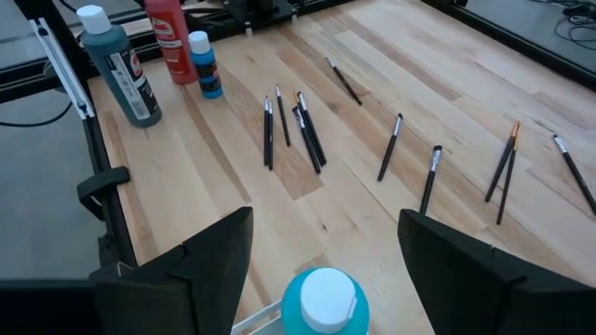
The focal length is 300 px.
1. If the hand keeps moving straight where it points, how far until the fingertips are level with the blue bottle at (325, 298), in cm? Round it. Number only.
2
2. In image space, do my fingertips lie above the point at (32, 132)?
no
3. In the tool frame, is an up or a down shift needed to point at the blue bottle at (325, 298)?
down
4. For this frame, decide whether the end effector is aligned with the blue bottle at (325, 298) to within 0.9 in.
no
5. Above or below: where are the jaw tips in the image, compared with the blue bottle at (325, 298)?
above
